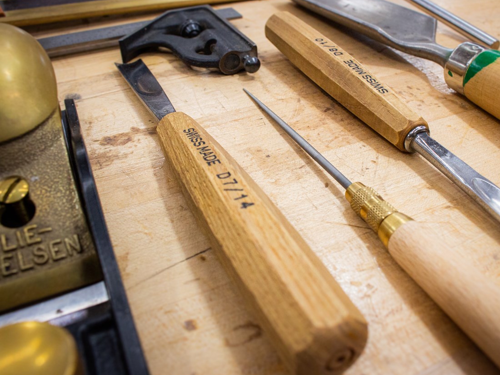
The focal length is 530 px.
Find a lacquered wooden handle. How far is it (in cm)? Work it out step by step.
Pixel: (342, 78)
Endpoints: (269, 19), (409, 131)
Apparent span = √((409 − 269)² + (131 − 19)²) = 179 px
Actual span ≈ 10.5 cm
Depth = focal length × actual span ÷ apparent span = 530 × 10.5 ÷ 179 = 31.1 cm
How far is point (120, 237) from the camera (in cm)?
24.6
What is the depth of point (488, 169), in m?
0.28
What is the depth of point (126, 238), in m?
0.24
